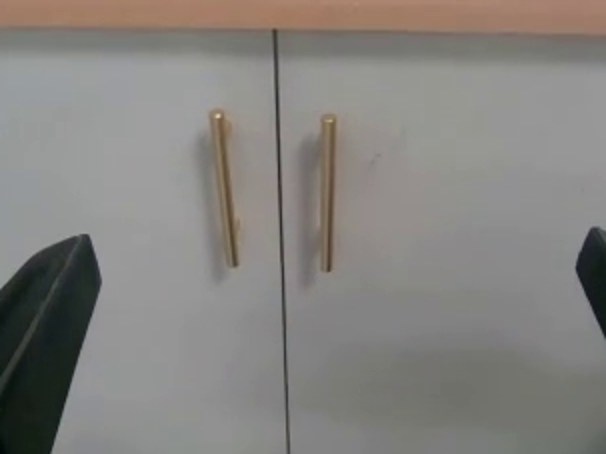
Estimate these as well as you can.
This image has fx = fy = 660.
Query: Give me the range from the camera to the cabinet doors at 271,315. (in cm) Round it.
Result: 63 centimeters
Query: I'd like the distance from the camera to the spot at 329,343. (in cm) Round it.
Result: 66 centimeters
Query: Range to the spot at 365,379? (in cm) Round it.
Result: 69 centimeters
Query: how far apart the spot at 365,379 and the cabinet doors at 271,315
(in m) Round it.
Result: 0.14 meters
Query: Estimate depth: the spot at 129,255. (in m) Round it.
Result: 0.59 meters
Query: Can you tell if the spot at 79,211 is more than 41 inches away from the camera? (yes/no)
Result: No
